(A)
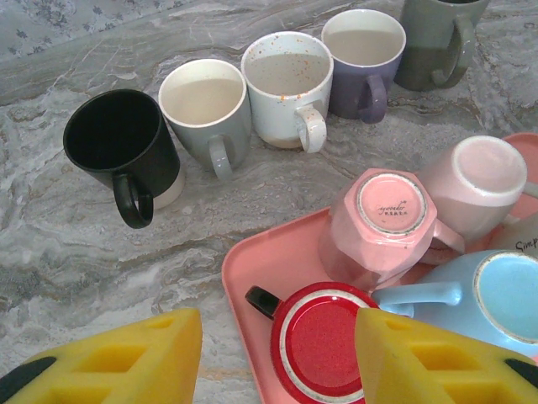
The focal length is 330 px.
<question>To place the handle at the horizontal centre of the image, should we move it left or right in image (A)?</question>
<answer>Right</answer>
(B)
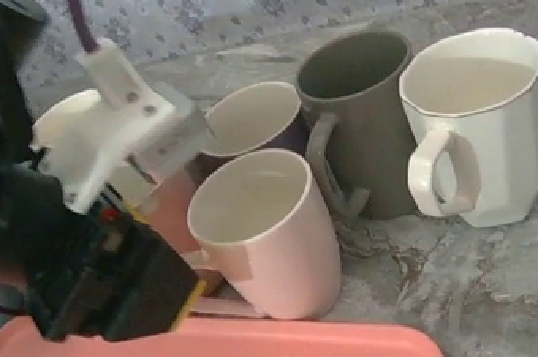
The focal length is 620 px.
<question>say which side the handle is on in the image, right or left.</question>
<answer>Right</answer>
